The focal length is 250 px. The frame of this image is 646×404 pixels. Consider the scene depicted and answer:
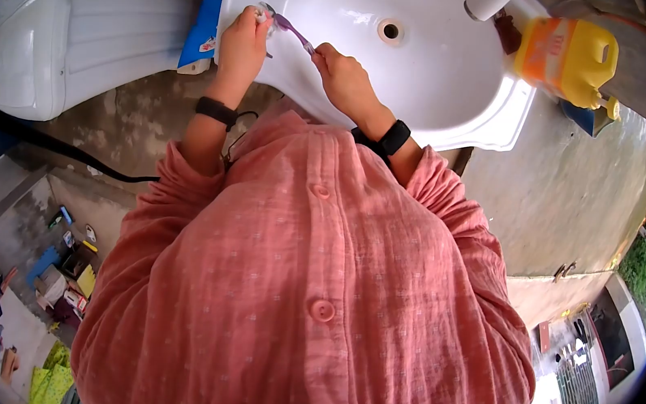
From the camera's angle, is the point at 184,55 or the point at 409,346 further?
the point at 184,55

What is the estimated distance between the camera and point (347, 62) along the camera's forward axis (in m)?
0.289

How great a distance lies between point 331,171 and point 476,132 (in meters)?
0.364

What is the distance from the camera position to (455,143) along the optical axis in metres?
0.425

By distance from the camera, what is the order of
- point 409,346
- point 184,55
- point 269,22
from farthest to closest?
point 184,55 > point 269,22 > point 409,346

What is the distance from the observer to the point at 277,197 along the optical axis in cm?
18.4

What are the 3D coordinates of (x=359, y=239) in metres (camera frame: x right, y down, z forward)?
(0.027, 0.027, 0.179)

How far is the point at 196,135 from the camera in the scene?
28.4 cm

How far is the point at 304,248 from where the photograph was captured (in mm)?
168

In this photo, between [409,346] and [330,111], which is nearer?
[409,346]

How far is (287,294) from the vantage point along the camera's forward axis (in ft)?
0.495

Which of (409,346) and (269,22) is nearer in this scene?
(409,346)

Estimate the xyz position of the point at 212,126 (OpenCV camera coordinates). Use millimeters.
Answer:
(-145, -97, 292)

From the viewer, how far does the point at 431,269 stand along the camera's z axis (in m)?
0.170

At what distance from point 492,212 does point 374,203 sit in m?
1.534

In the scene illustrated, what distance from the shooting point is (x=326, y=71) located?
0.303 meters

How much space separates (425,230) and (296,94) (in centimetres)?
30.3

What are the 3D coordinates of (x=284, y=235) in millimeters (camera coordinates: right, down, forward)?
(-26, 23, 169)

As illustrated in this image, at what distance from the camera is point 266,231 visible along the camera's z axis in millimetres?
167

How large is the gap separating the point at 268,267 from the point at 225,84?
0.792 ft

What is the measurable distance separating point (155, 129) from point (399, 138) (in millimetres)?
1404

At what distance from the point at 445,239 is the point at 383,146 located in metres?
0.148

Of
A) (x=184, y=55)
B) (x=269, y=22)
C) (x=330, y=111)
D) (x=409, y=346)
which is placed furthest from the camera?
(x=184, y=55)
